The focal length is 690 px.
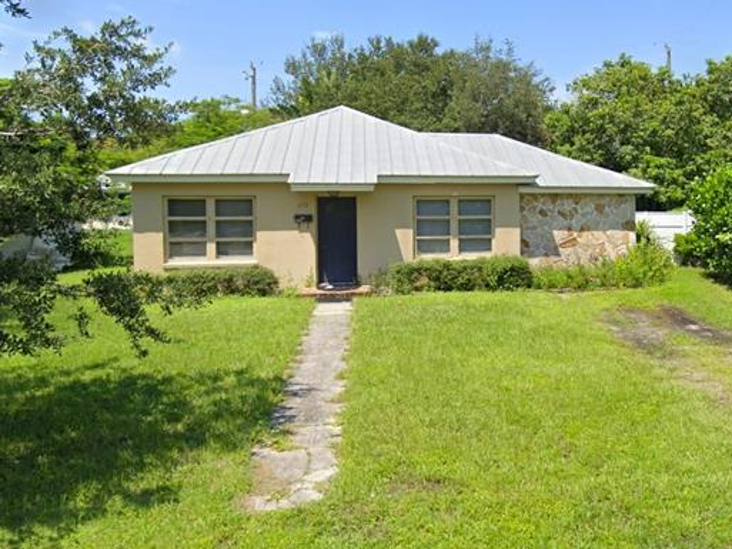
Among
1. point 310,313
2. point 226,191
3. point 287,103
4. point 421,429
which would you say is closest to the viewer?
point 421,429

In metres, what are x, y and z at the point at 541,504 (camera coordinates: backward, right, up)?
(-4.02, 1.06, -1.38)

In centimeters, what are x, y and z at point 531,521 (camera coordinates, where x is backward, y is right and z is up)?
(-382, 94, -140)

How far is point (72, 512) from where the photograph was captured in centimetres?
450

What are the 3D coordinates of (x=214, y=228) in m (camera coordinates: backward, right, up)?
(-14.40, -2.89, 0.92)

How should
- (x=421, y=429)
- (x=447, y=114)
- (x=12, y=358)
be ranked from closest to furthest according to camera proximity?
(x=421, y=429) → (x=12, y=358) → (x=447, y=114)

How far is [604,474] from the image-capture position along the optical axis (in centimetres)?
439

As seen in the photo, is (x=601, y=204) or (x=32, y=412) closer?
(x=32, y=412)

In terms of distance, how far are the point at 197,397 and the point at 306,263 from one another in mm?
7638

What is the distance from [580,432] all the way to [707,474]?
1.09m

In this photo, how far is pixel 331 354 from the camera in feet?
28.5

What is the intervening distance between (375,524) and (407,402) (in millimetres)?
2341

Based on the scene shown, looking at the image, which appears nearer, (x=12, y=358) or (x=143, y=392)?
(x=143, y=392)

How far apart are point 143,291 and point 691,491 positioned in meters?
4.05

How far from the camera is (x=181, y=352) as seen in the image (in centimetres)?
871

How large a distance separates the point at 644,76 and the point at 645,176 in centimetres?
483

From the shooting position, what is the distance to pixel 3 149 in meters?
4.75

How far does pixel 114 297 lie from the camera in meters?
5.28

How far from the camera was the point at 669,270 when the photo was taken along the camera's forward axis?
14.4 metres

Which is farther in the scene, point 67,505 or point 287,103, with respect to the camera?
point 287,103

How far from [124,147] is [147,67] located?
65 centimetres

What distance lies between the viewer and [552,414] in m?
5.71

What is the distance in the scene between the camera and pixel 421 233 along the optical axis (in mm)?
14542
